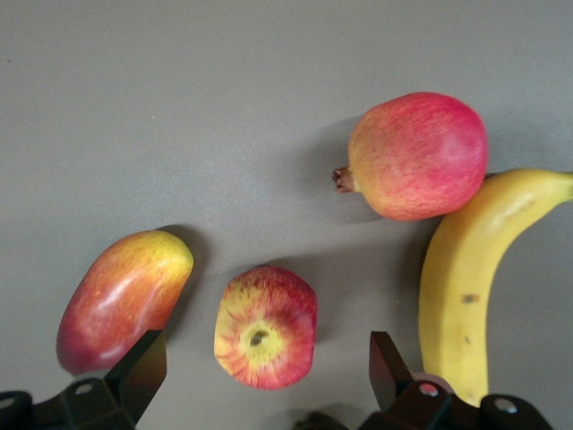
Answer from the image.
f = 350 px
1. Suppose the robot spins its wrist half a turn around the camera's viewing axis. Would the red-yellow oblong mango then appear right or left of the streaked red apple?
right
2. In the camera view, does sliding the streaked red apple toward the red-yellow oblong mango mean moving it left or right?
left
